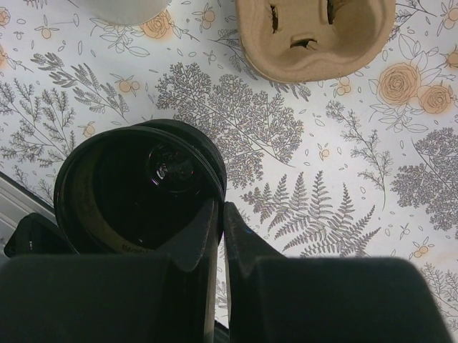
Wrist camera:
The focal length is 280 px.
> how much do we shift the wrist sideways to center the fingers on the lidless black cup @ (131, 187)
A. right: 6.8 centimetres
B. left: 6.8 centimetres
B
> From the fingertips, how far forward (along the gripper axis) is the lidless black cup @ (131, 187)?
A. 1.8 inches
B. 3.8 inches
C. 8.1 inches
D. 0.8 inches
A
